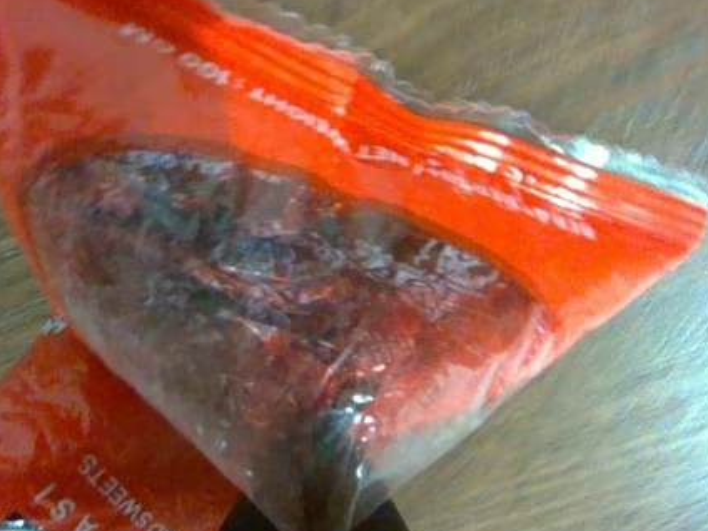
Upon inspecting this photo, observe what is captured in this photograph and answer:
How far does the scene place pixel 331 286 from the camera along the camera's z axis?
111 mm

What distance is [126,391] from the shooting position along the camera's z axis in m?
0.115

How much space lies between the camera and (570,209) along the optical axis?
0.104 metres

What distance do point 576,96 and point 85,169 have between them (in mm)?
101

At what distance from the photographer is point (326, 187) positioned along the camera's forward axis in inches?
4.31

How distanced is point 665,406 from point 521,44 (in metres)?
0.075

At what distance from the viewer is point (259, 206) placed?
112 mm

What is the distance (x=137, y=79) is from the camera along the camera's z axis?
0.111m

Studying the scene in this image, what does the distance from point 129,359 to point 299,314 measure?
3.9 cm

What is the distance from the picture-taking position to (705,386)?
0.108m

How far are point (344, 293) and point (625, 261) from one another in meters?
0.053

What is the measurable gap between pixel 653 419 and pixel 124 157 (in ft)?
0.397

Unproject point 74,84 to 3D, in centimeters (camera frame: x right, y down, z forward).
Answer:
(-6.1, -3.9, 11.3)

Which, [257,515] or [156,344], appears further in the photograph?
[156,344]

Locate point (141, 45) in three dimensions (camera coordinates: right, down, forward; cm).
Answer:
(-4.5, -4.6, 11.0)

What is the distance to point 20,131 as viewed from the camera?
0.115m

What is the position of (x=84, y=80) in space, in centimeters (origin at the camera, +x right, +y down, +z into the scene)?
(-5.8, -4.0, 11.2)

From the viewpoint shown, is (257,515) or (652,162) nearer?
(257,515)

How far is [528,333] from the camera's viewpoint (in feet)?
0.355

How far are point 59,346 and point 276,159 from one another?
0.222 feet
